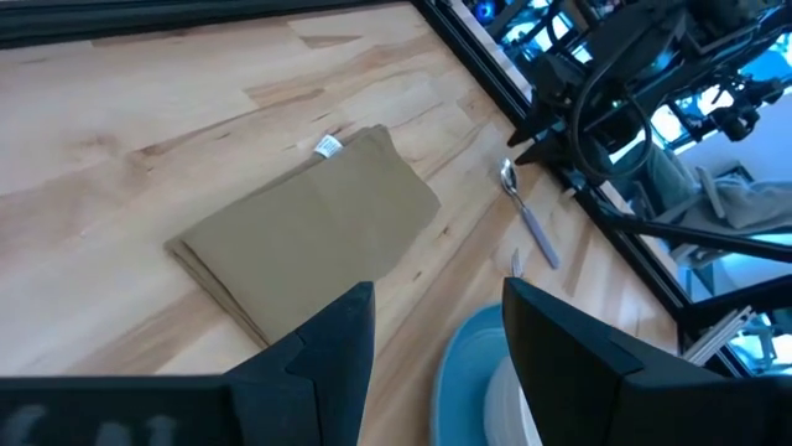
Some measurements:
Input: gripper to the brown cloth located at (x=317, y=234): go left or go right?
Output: Left
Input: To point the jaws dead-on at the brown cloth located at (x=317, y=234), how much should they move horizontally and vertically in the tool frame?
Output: Left by 0.077 m, down by 0.060 m
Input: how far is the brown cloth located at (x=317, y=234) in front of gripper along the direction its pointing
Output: 0.203 m
